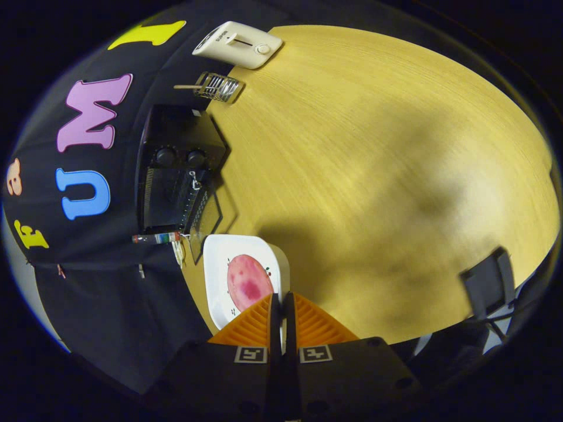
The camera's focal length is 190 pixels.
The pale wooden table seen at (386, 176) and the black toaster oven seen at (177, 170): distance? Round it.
It comes to 0.39 m.

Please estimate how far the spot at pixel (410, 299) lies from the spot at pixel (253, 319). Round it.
Looks like 0.18 m.

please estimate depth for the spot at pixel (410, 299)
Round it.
It's roughly 0.16 m from the lens.

